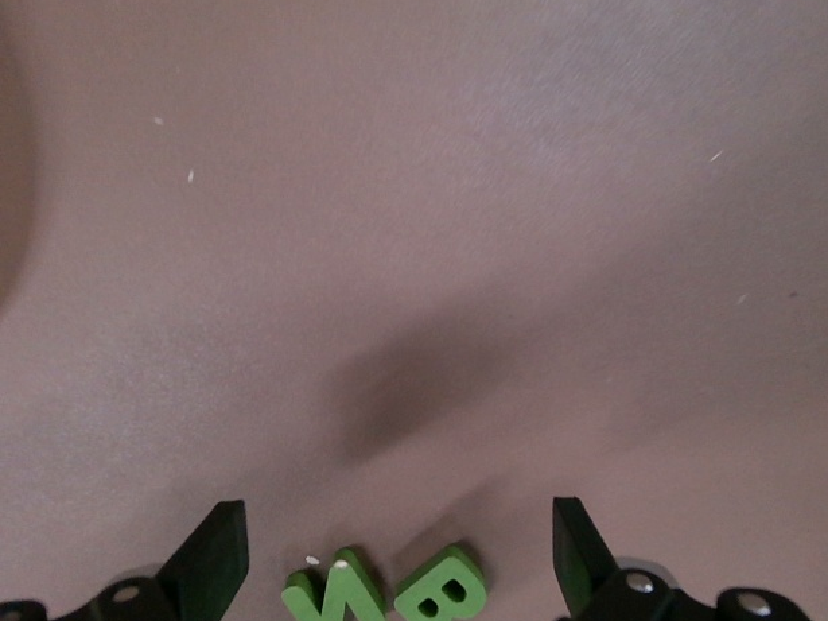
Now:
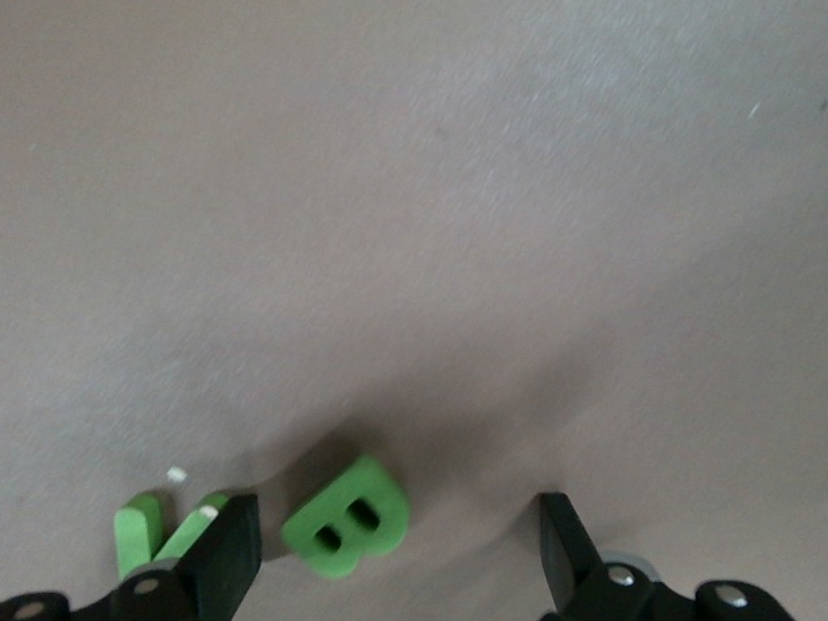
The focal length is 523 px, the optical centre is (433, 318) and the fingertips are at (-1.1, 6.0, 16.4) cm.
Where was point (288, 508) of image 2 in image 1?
[398, 586]
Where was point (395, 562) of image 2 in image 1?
[473, 620]
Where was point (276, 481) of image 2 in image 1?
[387, 565]
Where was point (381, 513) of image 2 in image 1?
[467, 589]
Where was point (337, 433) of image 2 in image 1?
[432, 530]
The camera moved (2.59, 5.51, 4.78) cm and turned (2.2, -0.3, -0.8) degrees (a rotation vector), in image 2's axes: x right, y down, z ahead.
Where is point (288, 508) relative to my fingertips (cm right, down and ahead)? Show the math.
Same point in image 1: (398, 586)
Lens distortion: small
Without the rotation = (398, 586) rotated by (-2.2, 0.3, 0.8) degrees = (396, 611)
Shift in x = 396 - 288 = 108 px
Pixels from centre = 396 - 433 = -37 px
Depth = (focal length * move right - pixels from centre * move ahead) / shift = (523 * 2.59 - (-37) * 4.78) / 108 = (1354.57 - (-176.86)) / 108 = 1531.43 / 108 = 14.2 cm
Right of the camera = (x - centre x) * depth / focal length = (288 - 433) * 14.2 / 523 = -3.9 cm
Down from the camera = (y - centre y) * depth / focal length = (508 - 318) * 14.2 / 523 = 5.2 cm
Offset = (right, down, depth) - fingertips = (-3.9, 5.2, 14.2) - (-1.1, 6.0, 16.4) = (-2.8, -0.8, -2.2) cm
Between the fingers? maybe
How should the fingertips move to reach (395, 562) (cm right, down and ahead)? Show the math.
Same point in image 1: (473, 620)
Lens distortion: small
Without the rotation = (473, 620) rotated by (-2.2, 0.3, 0.8) degrees = (472, 648)
Shift in y = 648 - 562 = 86 px
Pixels from centre = 648 - 318 = 330 px
Depth = (focal length * move down - pixels from centre * move ahead) / shift = (523 * 5.51 - 330 * 4.78) / 86 = (2881.73 - 1577.4) / 86 = 1304.33 / 86 = 15.2 cm
Right of the camera = (x - centre x) * depth / focal length = (395 - 433) * 15.2 / 523 = -1.1 cm
Down from the camera = (y - centre y) * depth / focal length = (562 - 318) * 15.2 / 523 = 7.1 cm
Offset = (right, down, depth) - fingertips = (-1.1, 7.1, 15.2) - (-1.1, 6.0, 16.4) = (0.0, 1.1, -1.2) cm
Between the fingers? yes
